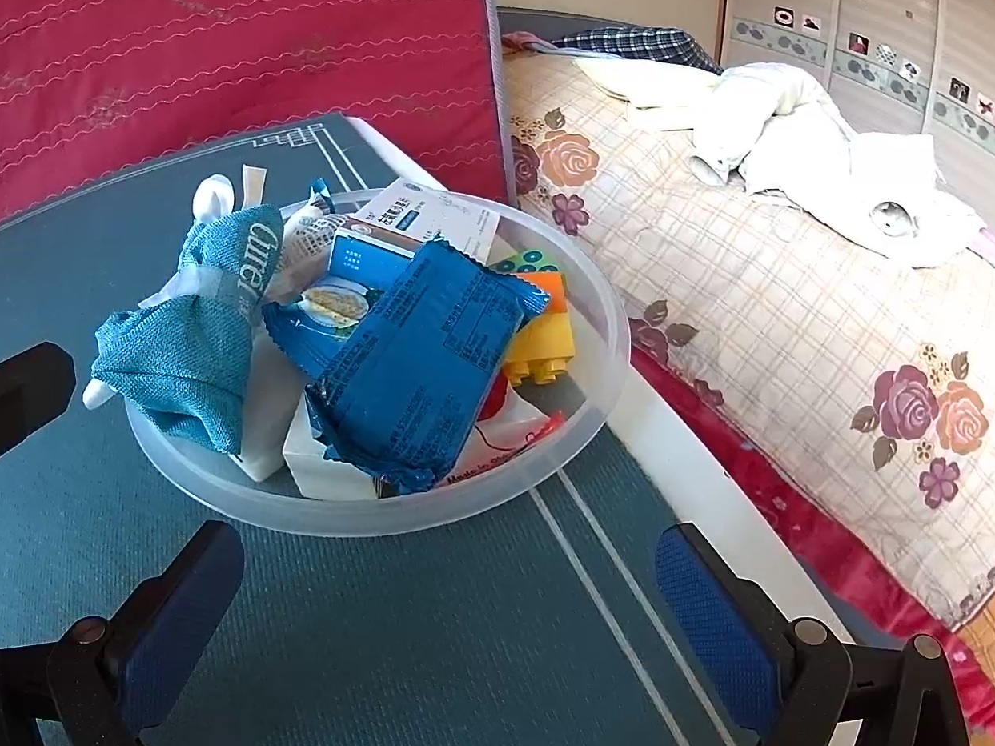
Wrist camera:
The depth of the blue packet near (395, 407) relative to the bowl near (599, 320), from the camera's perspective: closer.
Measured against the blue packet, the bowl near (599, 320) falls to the right in the image.
